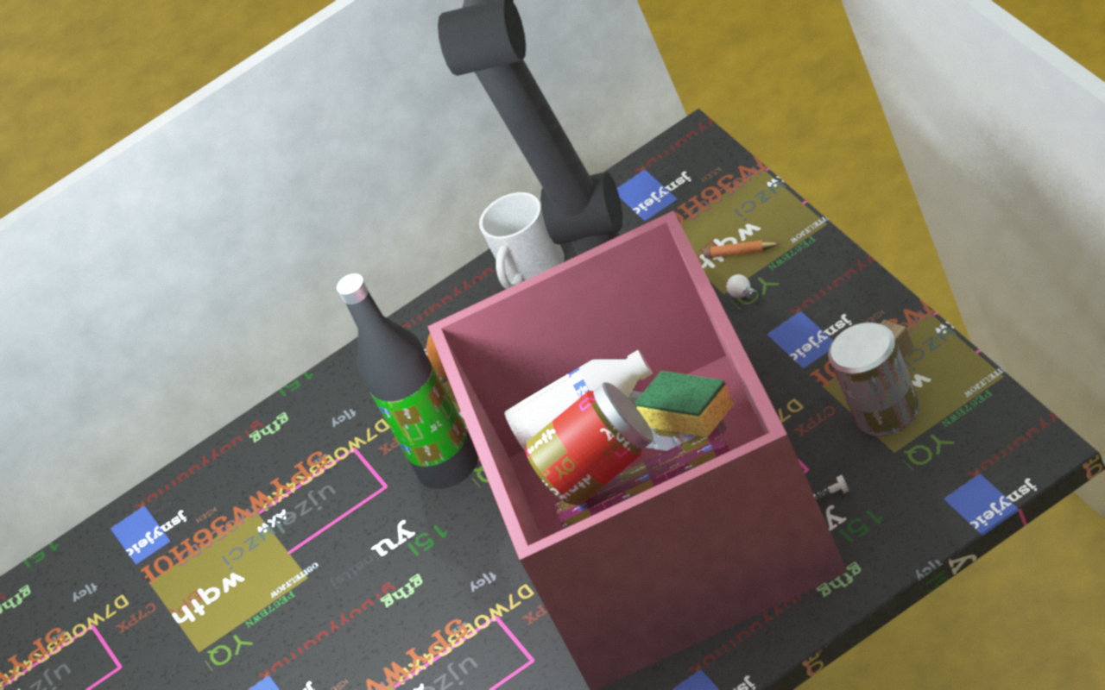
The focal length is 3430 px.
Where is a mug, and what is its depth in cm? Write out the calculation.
Pixel: (519, 238)
Endpoints: (491, 249), (544, 224)
Span in pixels = sqrt((544 - 491)**2 + (249 - 224)**2) = 59 px
Real span ~ 6.9 cm
Distance from the camera = focal length * real span / span in pixels = 3430 * 6.9 / 59 = 401.1 cm
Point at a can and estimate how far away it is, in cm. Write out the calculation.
Pixel: (874, 379)
Endpoints: (852, 326), (895, 432)
Span in pixels = sqrt((895 - 852)**2 + (432 - 326)**2) = 114 px
Real span ~ 12.7 cm
Distance from the camera = focal length * real span / span in pixels = 3430 * 12.7 / 114 = 382.1 cm
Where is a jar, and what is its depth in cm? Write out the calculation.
Pixel: (589, 443)
Endpoints: (543, 481), (635, 405)
Span in pixels = sqrt((635 - 543)**2 + (481 - 405)**2) = 119 px
Real span ~ 12.7 cm
Distance from the camera = focal length * real span / span in pixels = 3430 * 12.7 / 119 = 366.1 cm
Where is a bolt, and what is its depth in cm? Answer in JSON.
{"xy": [833, 488], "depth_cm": 369.4}
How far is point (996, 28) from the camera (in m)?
3.840
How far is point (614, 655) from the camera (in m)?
3.603
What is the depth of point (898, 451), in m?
3.717
